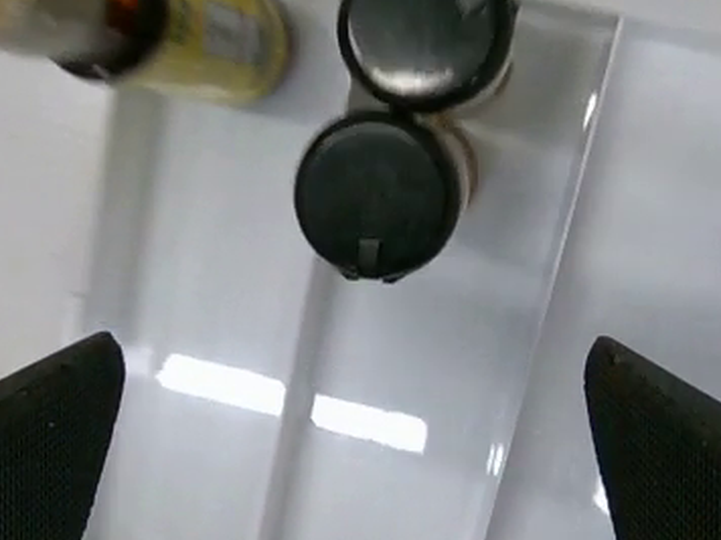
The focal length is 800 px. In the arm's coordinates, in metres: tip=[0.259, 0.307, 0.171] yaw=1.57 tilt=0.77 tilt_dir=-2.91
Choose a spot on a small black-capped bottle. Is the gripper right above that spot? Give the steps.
Small black-capped bottle: at (385, 187)
Where the gripper would land: (456, 252)
Error right in the picture ≈ -0.003 m
Error up in the picture ≈ 0.029 m
Picture right, in the arm's axes = (cos(yaw), sin(yaw)) = (cos(1.57), sin(1.57)) = (0.001, 1.000)
Picture up, in the arm's axes = (-sin(yaw), cos(yaw)) = (-1.000, 0.001)
Move = error right × picture right + error up × picture up = -0.003 × (0.001, 1.000) + 0.029 × (-1.000, 0.001) = (-0.029, -0.003) m
Goal = tip + move = (0.259, 0.307) + (-0.029, -0.003) = (0.230, 0.304) m
Distance to move = √((-0.029)² + (-0.003)²) = 0.029 m
Lined up (within 0.02 m)? 0.029 ≥ 0.02, so no
